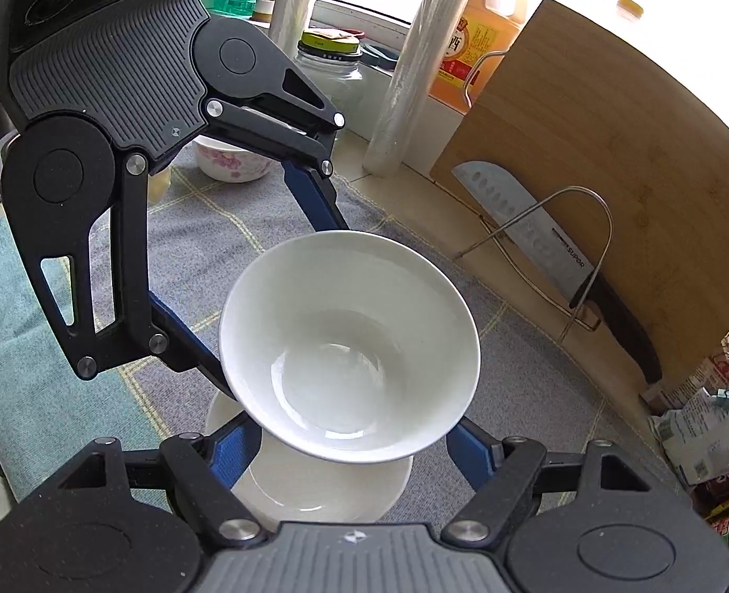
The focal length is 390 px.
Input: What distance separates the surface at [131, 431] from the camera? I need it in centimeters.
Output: 19.5 centimeters.
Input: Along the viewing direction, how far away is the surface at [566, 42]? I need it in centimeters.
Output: 29.2 centimeters.
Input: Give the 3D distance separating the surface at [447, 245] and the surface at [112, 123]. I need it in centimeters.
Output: 36.4 centimeters.
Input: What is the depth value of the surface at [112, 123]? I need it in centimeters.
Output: 9.1 centimeters.
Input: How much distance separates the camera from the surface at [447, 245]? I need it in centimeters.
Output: 41.6 centimeters.
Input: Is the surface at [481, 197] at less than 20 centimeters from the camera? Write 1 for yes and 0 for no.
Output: 0
